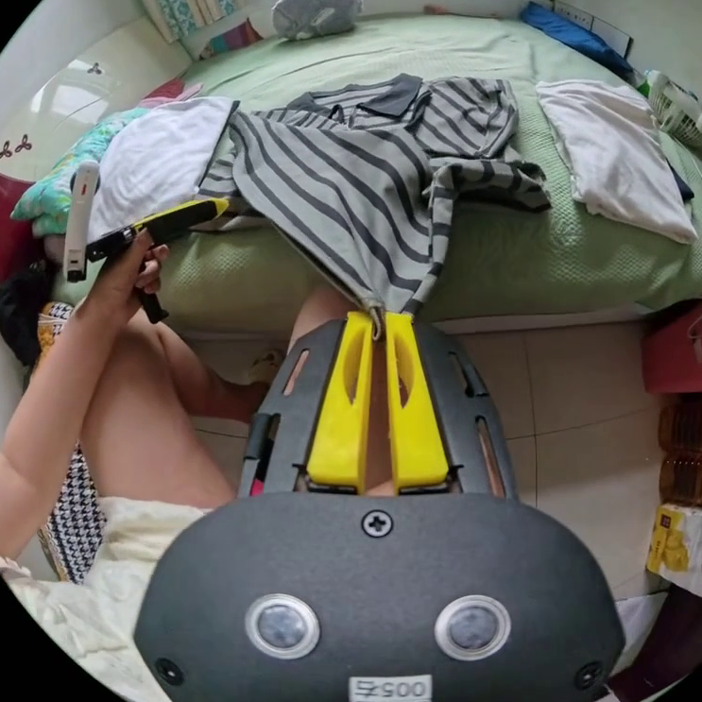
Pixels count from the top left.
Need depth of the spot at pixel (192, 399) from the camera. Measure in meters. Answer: Roughly 0.498 meters
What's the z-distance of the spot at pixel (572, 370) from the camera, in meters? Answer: Roughly 0.651 meters
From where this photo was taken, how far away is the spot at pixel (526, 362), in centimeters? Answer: Roughly 69.6 centimeters
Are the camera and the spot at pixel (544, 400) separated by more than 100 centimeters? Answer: No
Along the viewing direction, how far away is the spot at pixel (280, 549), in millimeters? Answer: Roughly 47 millimeters
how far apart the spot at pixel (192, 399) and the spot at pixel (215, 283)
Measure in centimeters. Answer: Roughly 24.8 centimeters
